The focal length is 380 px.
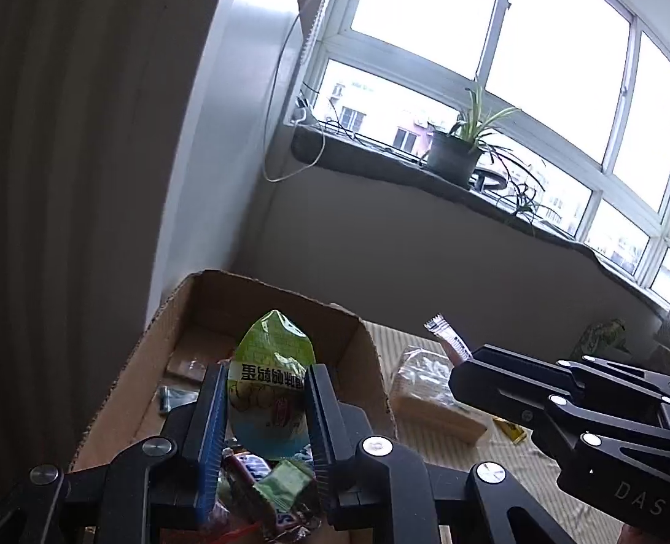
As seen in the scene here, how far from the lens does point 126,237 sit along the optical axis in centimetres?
19.1

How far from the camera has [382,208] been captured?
852 mm

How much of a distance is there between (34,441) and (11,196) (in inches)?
10.55

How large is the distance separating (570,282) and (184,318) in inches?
41.56

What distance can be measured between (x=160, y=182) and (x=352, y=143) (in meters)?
0.67

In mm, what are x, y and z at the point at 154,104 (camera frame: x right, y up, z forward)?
(-89, 87, 163)

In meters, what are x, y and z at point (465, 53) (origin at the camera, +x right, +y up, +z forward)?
(0.617, 0.947, 1.406)

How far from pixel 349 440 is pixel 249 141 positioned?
45.9cm

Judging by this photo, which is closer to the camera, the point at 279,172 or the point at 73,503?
the point at 73,503

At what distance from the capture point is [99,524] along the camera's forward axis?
0.151 feet

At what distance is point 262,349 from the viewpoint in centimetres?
11.8

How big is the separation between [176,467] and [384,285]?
864 mm

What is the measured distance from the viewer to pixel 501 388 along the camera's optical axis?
135 mm

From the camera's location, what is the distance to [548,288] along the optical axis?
96.0cm

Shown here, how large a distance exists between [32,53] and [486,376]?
29.2 centimetres

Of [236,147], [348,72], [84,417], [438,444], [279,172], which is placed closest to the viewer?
[84,417]

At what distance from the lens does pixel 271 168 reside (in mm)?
804

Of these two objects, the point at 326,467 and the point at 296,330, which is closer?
the point at 326,467

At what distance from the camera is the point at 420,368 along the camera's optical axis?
0.36m

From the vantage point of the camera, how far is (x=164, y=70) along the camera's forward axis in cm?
15.7

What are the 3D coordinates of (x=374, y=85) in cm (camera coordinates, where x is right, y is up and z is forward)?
(19.4, 77.9, 145.3)

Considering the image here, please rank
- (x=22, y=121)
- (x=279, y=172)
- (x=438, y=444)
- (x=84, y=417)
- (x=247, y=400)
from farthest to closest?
(x=279, y=172), (x=438, y=444), (x=84, y=417), (x=22, y=121), (x=247, y=400)

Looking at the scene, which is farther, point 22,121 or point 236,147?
point 236,147
